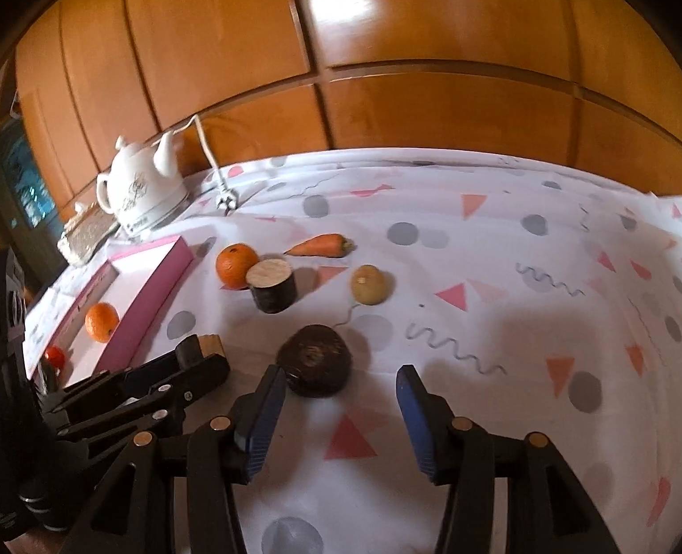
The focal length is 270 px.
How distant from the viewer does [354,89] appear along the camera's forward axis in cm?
33.4

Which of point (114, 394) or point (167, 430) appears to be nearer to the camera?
point (167, 430)

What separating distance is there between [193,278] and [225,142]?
0.329 meters

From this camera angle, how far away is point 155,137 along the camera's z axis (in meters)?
0.458

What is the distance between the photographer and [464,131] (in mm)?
327

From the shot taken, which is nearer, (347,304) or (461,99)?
(347,304)

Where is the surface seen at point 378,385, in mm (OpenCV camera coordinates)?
(21, 61, 146)

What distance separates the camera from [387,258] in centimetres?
23.1

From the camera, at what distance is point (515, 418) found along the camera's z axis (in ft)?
0.368

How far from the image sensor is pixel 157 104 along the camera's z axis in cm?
39.8

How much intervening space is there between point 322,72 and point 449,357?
41.2 centimetres

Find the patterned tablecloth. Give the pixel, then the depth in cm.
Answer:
(501, 277), 19.3 cm

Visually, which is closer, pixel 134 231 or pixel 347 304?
pixel 347 304

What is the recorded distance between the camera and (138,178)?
0.346 m

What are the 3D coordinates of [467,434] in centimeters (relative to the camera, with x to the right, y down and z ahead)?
(3.9, 4.7, 6.7)

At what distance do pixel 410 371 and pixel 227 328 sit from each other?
5.67 inches

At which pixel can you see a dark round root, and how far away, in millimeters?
(314, 359), 143 millimeters

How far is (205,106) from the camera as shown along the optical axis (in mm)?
393

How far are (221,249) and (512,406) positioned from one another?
0.961 feet

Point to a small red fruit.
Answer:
[55, 356]
